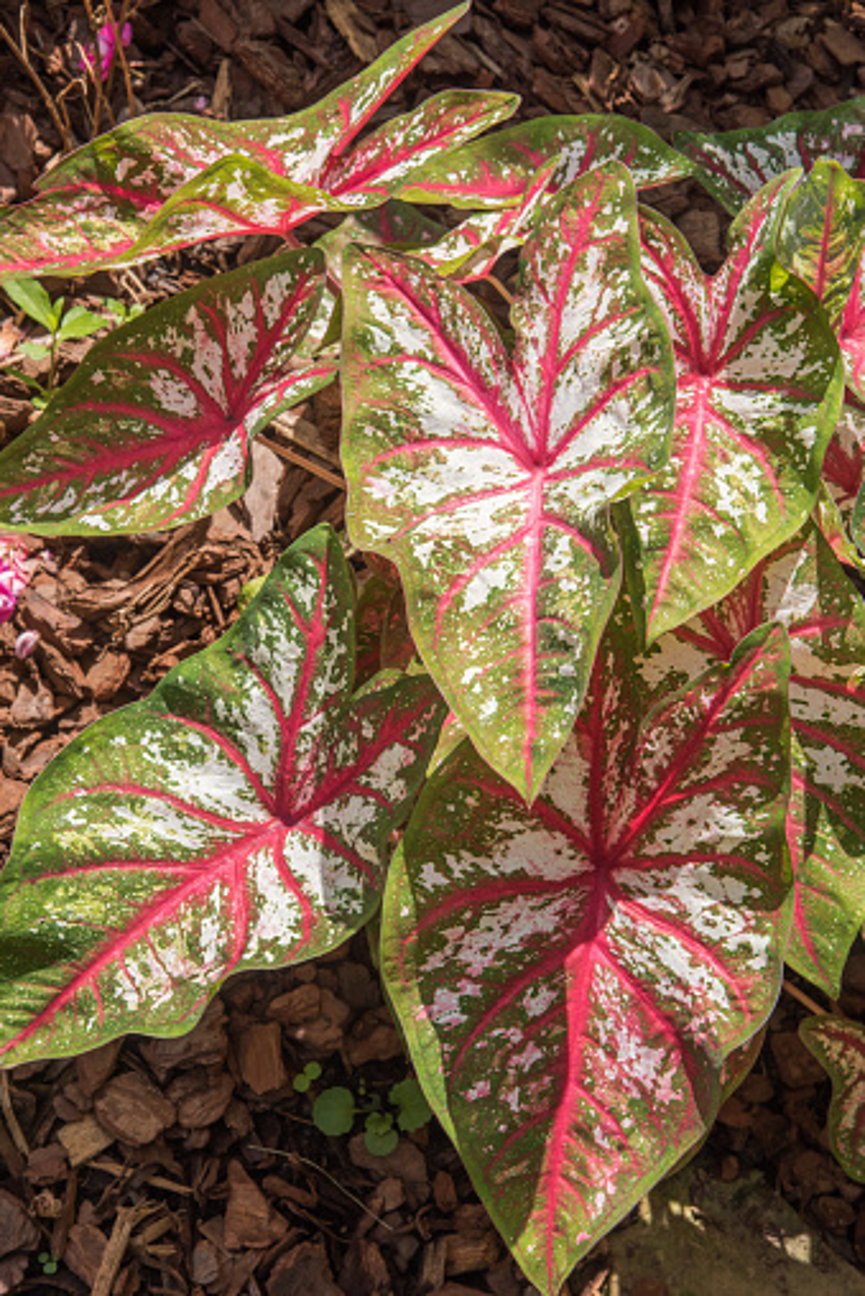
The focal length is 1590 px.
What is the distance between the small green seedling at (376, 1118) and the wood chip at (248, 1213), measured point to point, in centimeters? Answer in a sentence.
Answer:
The straight-line distance between the small green seedling at (376, 1118) and the wood chip at (248, 1213) is 6.5 cm.
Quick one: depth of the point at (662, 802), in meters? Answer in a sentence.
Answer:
In camera coordinates, the point at (662, 802) has a depth of 0.564 m.
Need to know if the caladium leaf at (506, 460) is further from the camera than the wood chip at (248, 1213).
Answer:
no
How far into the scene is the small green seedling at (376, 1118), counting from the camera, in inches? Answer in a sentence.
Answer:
The estimated depth of the small green seedling at (376, 1118) from the camera is 26.6 in.
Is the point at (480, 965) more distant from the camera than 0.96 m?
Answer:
no
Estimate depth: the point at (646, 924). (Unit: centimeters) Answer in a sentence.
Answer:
The camera sees the point at (646, 924) at a depth of 55.5 cm.
